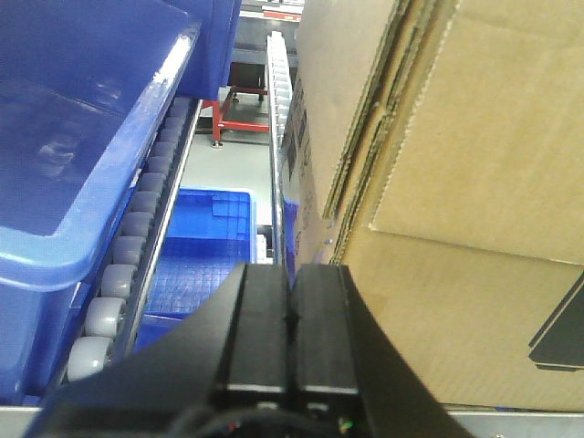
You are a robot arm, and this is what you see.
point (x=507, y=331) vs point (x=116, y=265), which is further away point (x=116, y=265)
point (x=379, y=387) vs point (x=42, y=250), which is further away point (x=42, y=250)
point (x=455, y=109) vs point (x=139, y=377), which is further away point (x=455, y=109)
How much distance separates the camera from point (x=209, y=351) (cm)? approximately 7.5 centimeters
